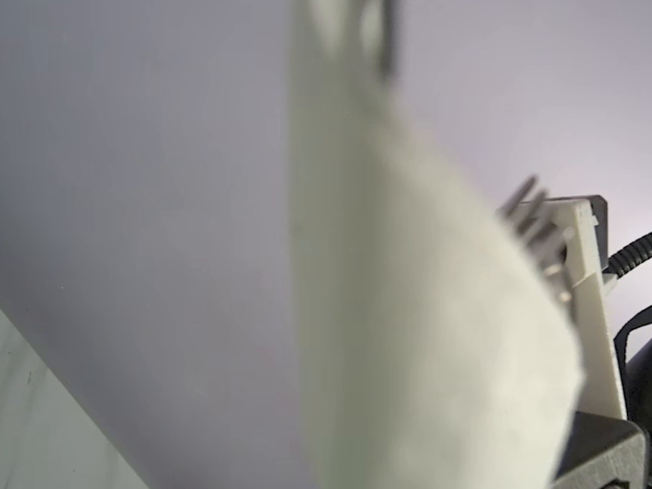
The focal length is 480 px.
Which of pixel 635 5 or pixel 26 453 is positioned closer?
pixel 26 453

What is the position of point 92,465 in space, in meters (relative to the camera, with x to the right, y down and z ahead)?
(-0.231, 0.212, 0.516)

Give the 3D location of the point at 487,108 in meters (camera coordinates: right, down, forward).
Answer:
(0.198, -0.152, 0.573)

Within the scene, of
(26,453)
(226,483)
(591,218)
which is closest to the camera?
(591,218)

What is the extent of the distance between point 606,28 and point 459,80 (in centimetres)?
18.8

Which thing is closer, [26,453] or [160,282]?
[26,453]

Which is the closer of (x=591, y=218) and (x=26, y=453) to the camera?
(x=591, y=218)

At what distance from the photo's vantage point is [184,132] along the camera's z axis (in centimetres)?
58.5

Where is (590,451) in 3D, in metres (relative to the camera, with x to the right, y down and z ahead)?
(0.077, 0.056, 0.125)

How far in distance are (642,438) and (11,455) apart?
49.0cm

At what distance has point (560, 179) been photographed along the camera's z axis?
0.582 m

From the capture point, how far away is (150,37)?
573 millimetres

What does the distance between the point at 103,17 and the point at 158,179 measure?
0.161m

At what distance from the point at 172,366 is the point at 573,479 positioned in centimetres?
56.8

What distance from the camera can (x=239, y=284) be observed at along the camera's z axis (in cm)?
60.8

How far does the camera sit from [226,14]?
56.8 centimetres

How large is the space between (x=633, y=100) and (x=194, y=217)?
0.553m

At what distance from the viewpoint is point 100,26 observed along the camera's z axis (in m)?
0.573

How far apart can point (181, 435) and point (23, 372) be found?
0.644ft

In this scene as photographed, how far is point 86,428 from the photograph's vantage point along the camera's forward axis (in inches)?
21.28

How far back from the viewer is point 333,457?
0.255ft

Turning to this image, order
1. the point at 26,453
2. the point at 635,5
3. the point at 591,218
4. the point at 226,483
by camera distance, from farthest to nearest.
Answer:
1. the point at 226,483
2. the point at 635,5
3. the point at 26,453
4. the point at 591,218

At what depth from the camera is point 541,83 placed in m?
0.567
